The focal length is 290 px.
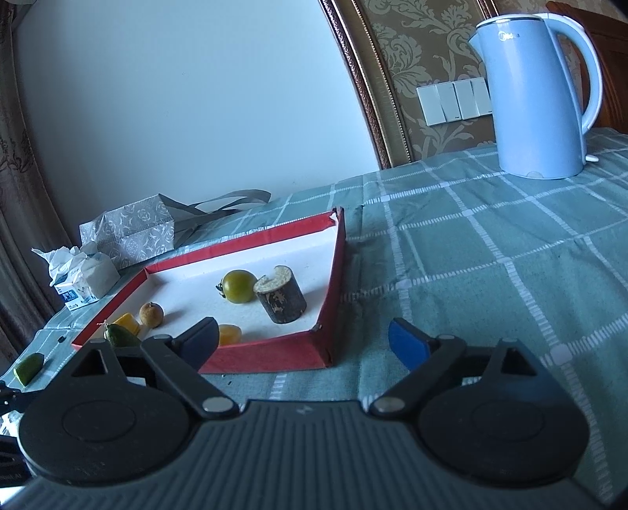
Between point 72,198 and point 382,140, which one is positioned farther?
point 72,198

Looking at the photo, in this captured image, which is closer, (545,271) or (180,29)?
(545,271)

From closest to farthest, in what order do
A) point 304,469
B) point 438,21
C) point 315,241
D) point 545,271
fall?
1. point 304,469
2. point 545,271
3. point 315,241
4. point 438,21

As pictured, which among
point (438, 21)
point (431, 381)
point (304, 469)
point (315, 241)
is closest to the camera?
point (304, 469)

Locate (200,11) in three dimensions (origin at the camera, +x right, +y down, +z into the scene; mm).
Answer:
(-282, -654, 567)

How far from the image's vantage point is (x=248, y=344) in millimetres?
175

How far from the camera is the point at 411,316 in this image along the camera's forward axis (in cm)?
19.4

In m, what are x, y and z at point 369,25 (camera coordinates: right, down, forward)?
(0.143, -0.484, 0.481)

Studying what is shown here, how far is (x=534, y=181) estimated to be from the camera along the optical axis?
0.294m

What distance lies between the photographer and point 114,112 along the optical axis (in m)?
0.736

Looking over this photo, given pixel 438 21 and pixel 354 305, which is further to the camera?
pixel 438 21

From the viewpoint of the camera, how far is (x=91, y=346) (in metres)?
0.072

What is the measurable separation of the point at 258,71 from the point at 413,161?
17.50 inches

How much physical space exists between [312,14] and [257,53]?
0.174m

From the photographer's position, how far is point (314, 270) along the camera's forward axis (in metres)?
0.294

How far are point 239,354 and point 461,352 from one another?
0.471 feet

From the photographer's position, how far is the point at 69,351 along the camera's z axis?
32.4cm

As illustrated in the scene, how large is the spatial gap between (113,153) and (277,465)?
105.5 centimetres

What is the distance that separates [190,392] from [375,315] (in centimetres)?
17.0

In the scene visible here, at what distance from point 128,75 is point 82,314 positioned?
72.0 centimetres

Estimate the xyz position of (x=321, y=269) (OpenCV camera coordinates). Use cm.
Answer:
(1.8, 2.0, 29.1)

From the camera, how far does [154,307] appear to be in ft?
0.965

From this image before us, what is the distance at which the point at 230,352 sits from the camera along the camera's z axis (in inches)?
7.11
